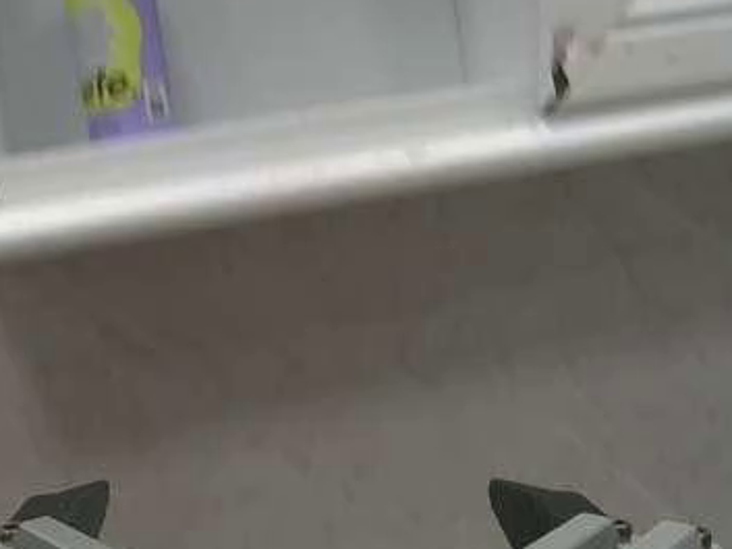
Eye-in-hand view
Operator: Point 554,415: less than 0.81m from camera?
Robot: Yep
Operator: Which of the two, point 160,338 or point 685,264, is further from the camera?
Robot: point 685,264
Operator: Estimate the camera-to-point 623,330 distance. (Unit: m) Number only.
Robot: 0.534
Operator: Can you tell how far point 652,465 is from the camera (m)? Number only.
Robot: 0.547
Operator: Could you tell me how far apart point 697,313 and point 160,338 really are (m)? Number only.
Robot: 0.339
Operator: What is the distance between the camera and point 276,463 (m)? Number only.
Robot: 0.482
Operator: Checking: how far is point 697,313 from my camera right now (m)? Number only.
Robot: 0.546
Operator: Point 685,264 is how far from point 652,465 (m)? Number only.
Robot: 0.131
